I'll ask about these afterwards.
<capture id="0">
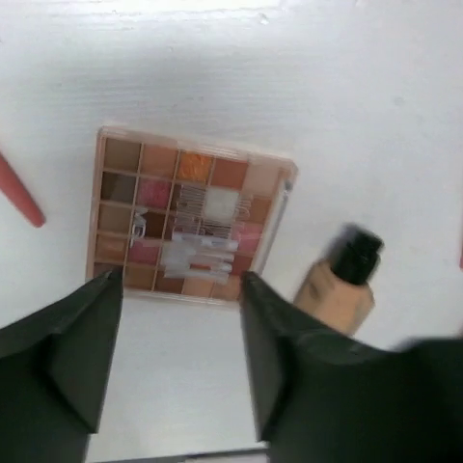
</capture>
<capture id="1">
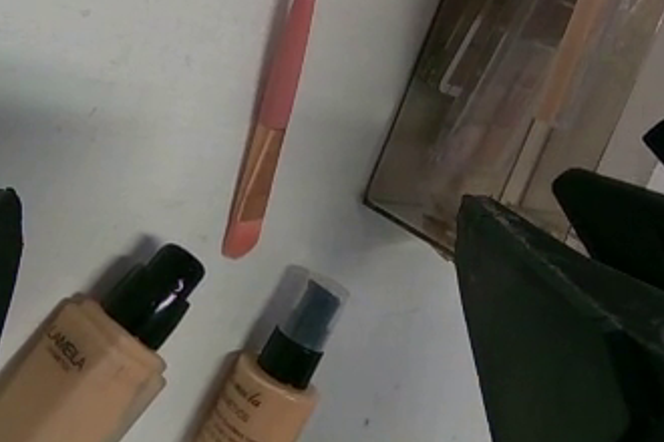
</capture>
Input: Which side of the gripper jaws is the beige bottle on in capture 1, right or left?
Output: left
